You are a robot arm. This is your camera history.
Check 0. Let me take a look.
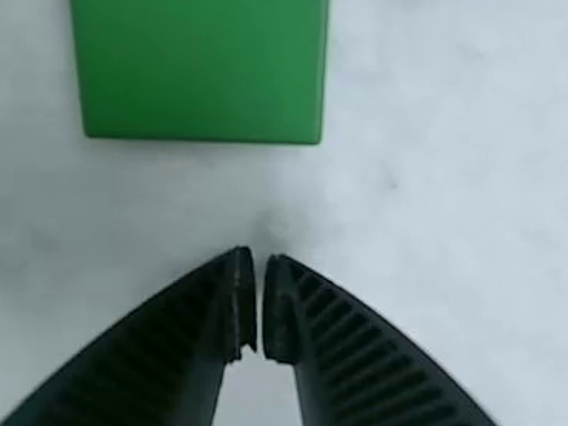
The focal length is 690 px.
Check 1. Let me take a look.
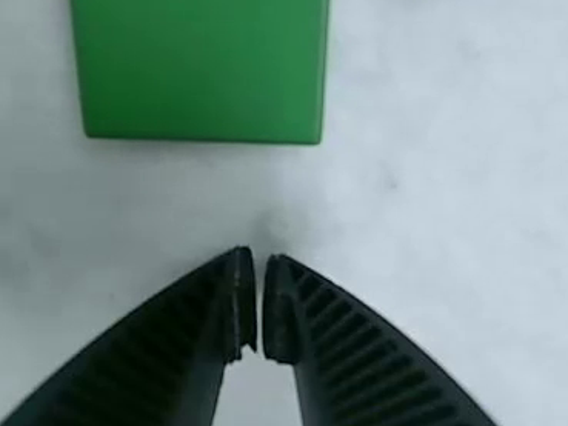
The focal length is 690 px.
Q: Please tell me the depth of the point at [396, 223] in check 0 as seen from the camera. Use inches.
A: 4.5 inches
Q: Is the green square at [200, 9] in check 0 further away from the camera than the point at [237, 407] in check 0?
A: nope
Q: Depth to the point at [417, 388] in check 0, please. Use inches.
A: 3.7 inches
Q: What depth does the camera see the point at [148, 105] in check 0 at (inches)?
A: 4.0 inches
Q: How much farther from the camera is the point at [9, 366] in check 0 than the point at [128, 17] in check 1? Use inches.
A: 1.4 inches
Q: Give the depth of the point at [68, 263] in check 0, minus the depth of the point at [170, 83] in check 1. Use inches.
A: 0.9 inches
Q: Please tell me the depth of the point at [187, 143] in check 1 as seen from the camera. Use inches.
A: 4.4 inches
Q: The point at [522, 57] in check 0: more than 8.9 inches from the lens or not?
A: nope
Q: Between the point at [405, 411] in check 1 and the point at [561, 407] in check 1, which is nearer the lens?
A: the point at [405, 411] in check 1
